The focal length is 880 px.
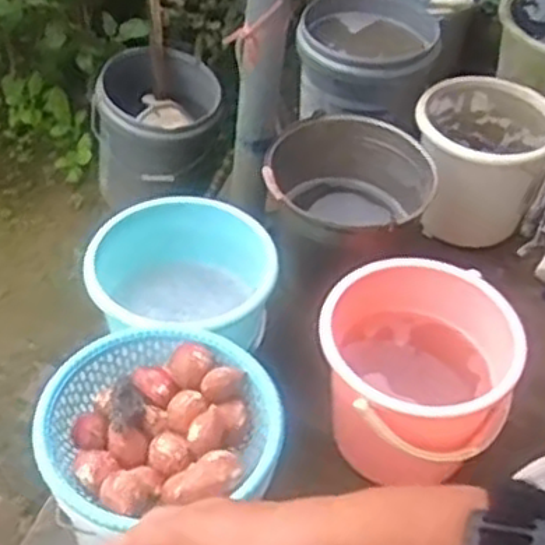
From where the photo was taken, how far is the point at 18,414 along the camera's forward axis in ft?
6.456

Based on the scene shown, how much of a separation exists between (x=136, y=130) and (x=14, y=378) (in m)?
0.679

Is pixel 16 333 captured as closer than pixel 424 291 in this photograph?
No

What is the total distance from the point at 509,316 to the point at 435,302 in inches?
5.21

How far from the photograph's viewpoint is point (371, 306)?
158.9 cm

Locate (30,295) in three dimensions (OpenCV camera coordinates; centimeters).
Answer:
(-59.1, 5.6, 213.2)

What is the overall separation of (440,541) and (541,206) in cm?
142.7

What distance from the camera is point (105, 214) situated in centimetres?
249.4

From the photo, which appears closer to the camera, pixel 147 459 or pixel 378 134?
pixel 147 459

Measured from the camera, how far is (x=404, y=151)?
6.032 feet

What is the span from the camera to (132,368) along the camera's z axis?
1323 millimetres

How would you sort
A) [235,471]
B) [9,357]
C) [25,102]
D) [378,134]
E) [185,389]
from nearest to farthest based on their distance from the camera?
[235,471] < [185,389] < [378,134] < [9,357] < [25,102]

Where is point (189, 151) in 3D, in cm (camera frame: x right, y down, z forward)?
(-21.5, -31.3, 226.8)

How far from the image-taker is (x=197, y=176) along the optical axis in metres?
2.337

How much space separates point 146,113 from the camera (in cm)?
224.6

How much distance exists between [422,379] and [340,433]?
0.608ft

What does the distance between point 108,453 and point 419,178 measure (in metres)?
0.943

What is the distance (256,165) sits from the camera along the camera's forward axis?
5.683 ft

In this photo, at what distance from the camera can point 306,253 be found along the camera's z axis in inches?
65.99

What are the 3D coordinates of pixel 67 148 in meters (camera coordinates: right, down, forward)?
(-0.589, -0.356, 2.518)

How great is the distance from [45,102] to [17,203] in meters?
0.319

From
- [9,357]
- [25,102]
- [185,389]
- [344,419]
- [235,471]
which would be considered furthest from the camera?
[25,102]

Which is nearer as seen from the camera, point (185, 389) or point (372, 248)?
point (185, 389)
